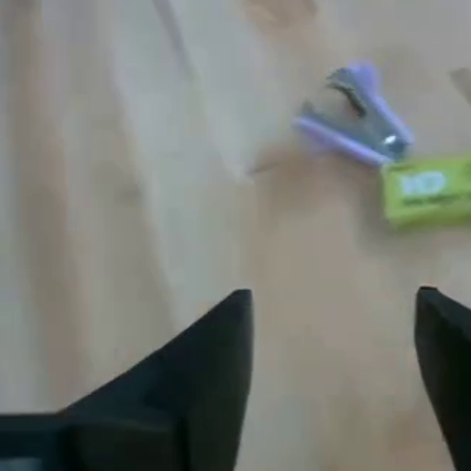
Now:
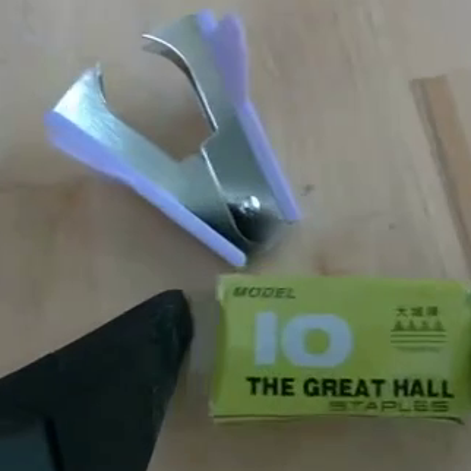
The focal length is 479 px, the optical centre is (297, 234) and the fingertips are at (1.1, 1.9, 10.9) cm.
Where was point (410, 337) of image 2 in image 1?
out of view
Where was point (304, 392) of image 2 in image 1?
[428, 203]
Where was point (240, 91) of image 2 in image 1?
[374, 93]
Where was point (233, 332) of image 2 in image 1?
[390, 186]
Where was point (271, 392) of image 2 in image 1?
[413, 205]
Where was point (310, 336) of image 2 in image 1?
[426, 181]
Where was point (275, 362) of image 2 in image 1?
[412, 193]
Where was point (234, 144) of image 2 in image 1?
[376, 115]
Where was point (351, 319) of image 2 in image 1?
[444, 172]
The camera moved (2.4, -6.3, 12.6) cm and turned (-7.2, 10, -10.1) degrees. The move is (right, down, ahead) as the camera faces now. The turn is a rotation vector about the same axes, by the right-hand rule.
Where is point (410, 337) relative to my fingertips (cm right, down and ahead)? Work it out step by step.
Match in image 1: out of view, so can't triangulate
Estimated depth ≈ 9.3 cm
Right of the camera = (x − centre x) × depth / focal length = (410 − 297) × 9.3 / 479 = 2.2 cm
Down from the camera = (y − centre y) × depth / focal length = (337 − 234) × 9.3 / 479 = 2.0 cm
Offset = (right, down, depth) − fingertips = (2.2, 2.0, 9.3) − (1.1, 1.9, 10.9) = (1.1, 0.1, -1.6) cm
Would closing now pinch that exact spot? yes
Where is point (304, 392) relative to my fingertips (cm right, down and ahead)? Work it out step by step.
Match in image 1: (428, 203)
Lens distortion: small
Without the rotation = (428, 203) rotated by (7.2, -10, 10.1) degrees = (351, 160)
Disparity in y = 160 − 392 = -232 px
Pixels from centre = 160 − 234 = -74 px
Depth = (focal length × move down − pixels from centre × move ahead) / disparity = (479 × (-6.3) − (-74) × 12.6) / (-232) = (-3017.7 − (-932.4)) / (-232) = -2085.3 / (-232) = 9.0 cm
Right of the camera = (x − centre x) × depth / focal length = (304 − 297) × 9.0 / 479 = 0.1 cm
Down from the camera = (y − centre y) × depth / focal length = (392 − 234) × 9.0 / 479 = 3.0 cm
Offset = (right, down, depth) − fingertips = (0.1, 3.0, 9.0) − (1.1, 1.9, 10.9) = (-1.0, 1.1, -1.9) cm
Would closing now pinch that exact spot? yes
